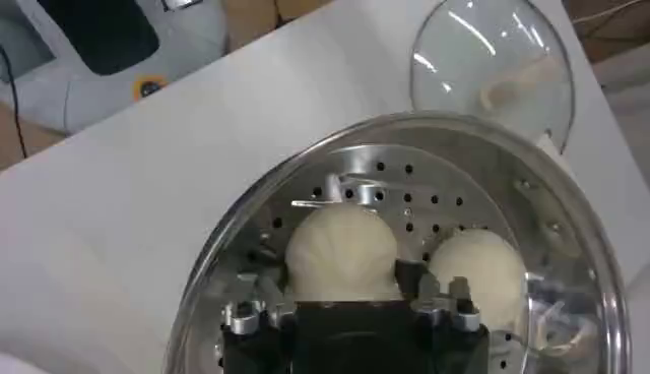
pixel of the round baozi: x=342, y=252
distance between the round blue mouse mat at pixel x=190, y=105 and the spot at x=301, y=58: round blue mouse mat not visible
